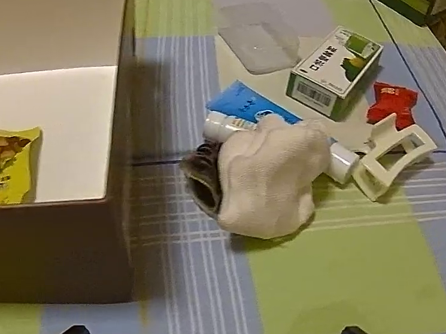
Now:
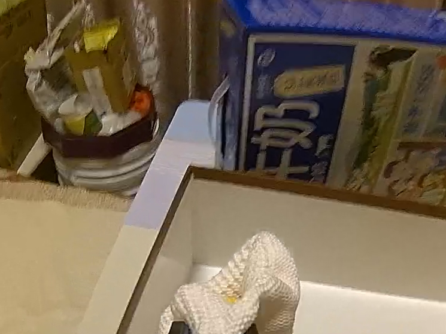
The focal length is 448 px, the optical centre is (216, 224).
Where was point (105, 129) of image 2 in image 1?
out of view
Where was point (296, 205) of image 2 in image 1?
out of view
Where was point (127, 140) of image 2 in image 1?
out of view
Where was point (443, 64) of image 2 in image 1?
out of view
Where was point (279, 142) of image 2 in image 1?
out of view
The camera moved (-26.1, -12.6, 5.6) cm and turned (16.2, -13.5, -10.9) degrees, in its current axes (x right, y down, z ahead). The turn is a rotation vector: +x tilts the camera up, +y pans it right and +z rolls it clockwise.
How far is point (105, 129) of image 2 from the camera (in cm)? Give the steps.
Match in image 1: out of view, so can't triangulate
Depth by eye ~ 102.9 cm
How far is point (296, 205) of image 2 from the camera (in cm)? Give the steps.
Match in image 1: out of view, so can't triangulate
Depth by eye ~ 35.5 cm
